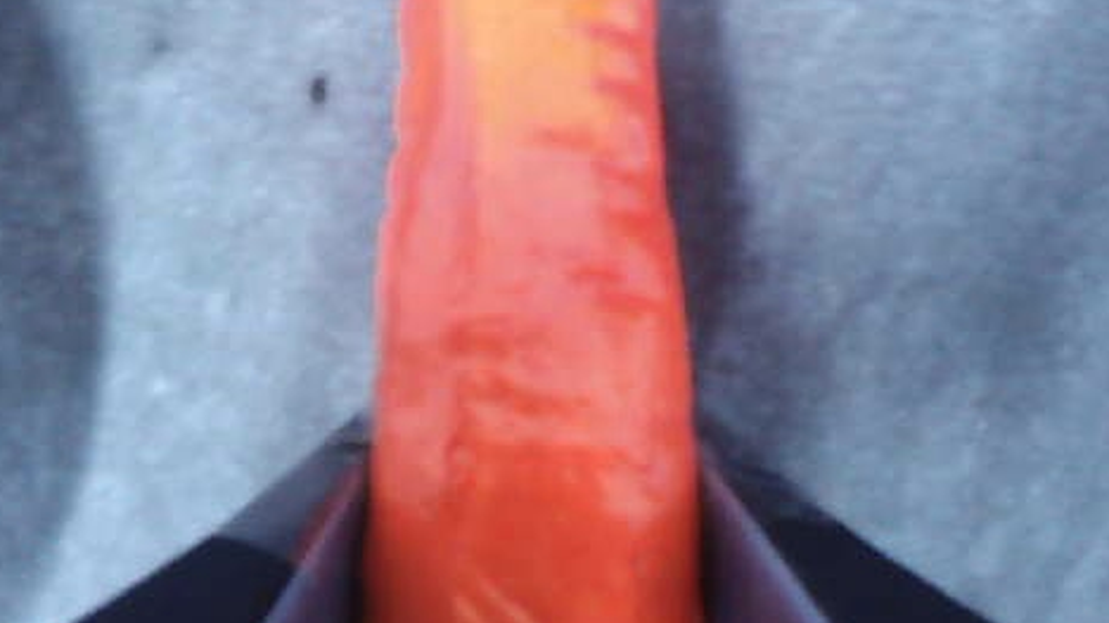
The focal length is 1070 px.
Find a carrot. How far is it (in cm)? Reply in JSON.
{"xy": [529, 283], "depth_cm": 10.2}
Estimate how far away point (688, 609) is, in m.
0.101
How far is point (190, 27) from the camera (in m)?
0.150
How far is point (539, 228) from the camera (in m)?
0.104
